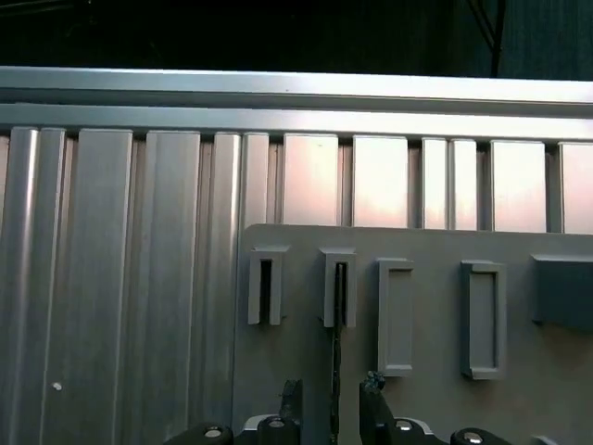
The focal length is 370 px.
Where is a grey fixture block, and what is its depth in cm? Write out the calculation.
Pixel: (483, 277)
Edges: (483, 260), (483, 379)
Apparent size = 379 - 260 = 119 px
True size: about 6.0 cm
Distance from the camera = focal length * true size / apparent size = 370 * 6.0 / 119 = 18.7 cm
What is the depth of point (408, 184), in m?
0.208
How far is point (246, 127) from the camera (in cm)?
20.6
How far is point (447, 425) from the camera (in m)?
0.194
